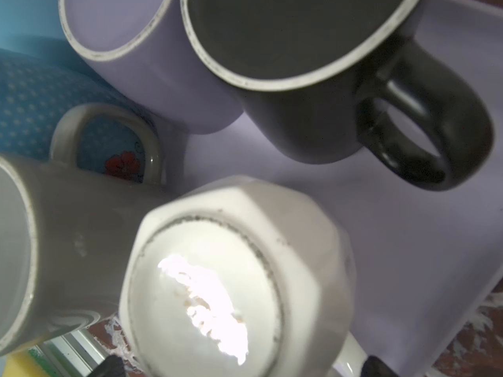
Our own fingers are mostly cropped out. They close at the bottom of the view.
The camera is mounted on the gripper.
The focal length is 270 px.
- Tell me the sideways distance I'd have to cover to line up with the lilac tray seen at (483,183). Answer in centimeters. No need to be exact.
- right: 13 cm
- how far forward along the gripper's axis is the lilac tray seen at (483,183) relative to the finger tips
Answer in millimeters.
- 67 mm
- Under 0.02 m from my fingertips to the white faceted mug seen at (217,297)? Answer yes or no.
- no
